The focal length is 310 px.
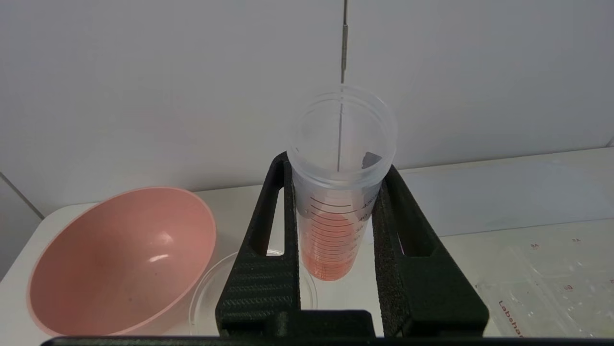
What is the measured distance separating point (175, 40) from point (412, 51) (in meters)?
0.235

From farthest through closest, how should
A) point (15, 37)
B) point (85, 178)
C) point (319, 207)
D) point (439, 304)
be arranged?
point (85, 178)
point (15, 37)
point (319, 207)
point (439, 304)

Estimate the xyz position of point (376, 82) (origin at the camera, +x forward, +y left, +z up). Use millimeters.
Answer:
(341, -81, 97)

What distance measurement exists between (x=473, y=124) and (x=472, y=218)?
0.404 ft

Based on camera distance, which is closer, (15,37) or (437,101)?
(15,37)

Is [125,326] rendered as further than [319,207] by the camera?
Yes

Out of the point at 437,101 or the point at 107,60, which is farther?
the point at 437,101

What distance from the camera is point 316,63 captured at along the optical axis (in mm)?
320

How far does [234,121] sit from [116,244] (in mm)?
180

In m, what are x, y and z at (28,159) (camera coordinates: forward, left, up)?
(0.349, 0.314, 0.013)

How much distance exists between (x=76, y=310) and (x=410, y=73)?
0.393 m

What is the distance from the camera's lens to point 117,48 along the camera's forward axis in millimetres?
285

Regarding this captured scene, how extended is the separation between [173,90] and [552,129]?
0.482m

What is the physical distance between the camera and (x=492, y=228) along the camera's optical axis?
350 millimetres

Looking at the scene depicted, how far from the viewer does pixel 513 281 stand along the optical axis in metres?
0.300

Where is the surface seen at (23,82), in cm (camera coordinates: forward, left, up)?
(29.3, 26.8, 8.4)

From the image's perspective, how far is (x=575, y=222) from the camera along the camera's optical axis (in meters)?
0.348

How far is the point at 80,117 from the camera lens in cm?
32.4

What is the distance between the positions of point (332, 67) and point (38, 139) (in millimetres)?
328

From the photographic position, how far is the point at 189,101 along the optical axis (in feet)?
1.081

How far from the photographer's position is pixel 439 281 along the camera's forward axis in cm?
7.0

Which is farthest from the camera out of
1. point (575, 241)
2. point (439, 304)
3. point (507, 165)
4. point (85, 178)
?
point (507, 165)

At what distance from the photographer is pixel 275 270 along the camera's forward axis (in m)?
0.075
